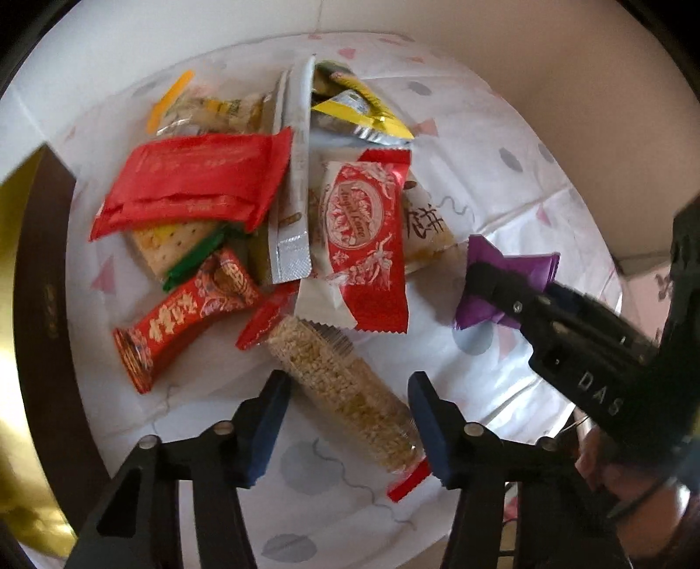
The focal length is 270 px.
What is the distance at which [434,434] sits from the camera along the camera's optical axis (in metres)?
0.077

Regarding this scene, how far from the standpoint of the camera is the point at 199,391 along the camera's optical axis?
0.344 ft

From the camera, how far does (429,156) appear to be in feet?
0.509

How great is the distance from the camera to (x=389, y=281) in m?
0.114

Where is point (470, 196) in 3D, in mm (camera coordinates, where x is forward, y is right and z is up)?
(154, 81, 69)

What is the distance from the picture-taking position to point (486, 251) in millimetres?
123

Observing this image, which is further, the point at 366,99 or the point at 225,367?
the point at 366,99

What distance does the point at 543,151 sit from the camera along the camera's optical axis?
201 mm

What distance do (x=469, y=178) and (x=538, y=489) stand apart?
0.179 meters

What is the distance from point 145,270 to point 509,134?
0.314 metres

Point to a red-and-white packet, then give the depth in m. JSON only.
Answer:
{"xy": [362, 237], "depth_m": 0.116}

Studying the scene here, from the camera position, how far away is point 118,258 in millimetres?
110

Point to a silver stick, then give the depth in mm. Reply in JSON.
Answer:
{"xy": [290, 192], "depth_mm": 111}

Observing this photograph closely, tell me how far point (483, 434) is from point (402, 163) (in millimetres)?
121

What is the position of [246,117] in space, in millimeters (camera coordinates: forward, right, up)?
(131, -64, 116)

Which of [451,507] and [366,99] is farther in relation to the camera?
[366,99]

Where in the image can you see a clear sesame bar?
(345, 394)

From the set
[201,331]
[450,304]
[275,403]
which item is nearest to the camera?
[275,403]

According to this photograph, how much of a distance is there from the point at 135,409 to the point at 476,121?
320 mm

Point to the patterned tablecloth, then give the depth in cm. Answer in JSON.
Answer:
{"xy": [503, 183], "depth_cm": 16.6}

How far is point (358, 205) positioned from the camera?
0.117m
